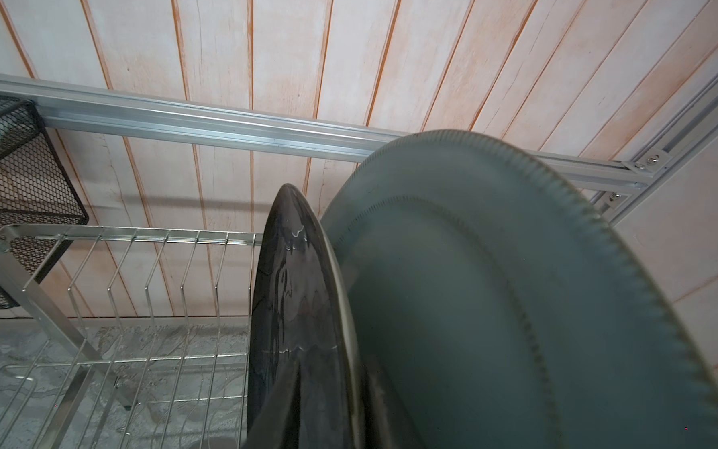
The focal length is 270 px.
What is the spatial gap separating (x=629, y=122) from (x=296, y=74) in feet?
1.48

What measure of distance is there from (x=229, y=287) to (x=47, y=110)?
0.34 m

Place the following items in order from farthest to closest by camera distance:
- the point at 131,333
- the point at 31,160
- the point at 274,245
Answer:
the point at 131,333 → the point at 31,160 → the point at 274,245

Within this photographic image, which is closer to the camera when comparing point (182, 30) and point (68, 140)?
point (182, 30)

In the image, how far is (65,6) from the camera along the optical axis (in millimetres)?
207

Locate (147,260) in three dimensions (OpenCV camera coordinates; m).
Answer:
(-0.340, 0.055, 0.400)

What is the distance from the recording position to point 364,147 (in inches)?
12.08

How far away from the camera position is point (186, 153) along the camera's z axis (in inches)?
12.25

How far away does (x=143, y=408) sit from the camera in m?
0.38

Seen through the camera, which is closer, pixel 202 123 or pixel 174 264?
pixel 202 123

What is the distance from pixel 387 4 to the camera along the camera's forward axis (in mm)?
263

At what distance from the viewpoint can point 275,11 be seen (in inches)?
9.70

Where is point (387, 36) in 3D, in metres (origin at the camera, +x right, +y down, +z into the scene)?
(0.028, -0.184, 0.281)

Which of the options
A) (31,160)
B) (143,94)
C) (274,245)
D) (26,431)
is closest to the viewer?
(274,245)

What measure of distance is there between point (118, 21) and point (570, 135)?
1.797ft

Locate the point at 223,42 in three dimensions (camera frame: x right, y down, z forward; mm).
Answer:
(-136, -170, 252)

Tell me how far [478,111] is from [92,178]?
1.623 feet

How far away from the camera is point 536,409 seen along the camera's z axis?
78mm

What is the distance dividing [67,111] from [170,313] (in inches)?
14.82

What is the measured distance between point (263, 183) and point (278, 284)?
0.23 m

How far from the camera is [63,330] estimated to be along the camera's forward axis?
23.4cm

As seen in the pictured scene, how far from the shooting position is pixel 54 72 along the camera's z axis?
0.761 ft
